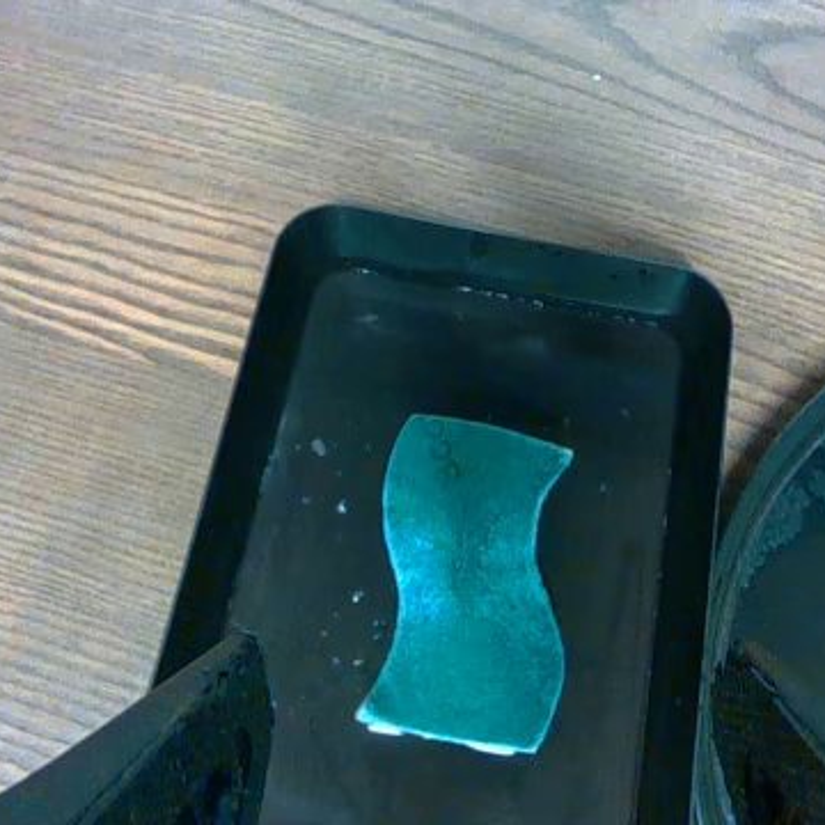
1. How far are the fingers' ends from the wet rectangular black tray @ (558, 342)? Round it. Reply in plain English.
The distance from the fingertips to the wet rectangular black tray is 0.25 m.
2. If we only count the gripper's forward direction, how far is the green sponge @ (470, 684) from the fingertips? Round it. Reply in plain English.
The approach-axis offset between the TCP and the green sponge is 0.12 m.
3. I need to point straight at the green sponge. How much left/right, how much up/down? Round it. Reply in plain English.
The in-plane displacement between the gripper axis and the green sponge amounts to 0.01 m left and 0.13 m down.
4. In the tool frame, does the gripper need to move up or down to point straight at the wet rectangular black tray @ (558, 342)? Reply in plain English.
In the gripper frame, the vertical direction toward the wet rectangular black tray @ (558, 342) is down.
